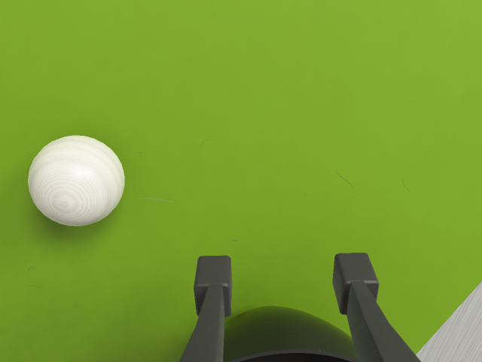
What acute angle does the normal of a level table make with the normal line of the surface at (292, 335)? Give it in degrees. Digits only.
78
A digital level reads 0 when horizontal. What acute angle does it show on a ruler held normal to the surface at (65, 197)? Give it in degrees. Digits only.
81
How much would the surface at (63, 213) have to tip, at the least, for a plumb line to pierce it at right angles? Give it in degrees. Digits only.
16
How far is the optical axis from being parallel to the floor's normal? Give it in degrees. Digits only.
27
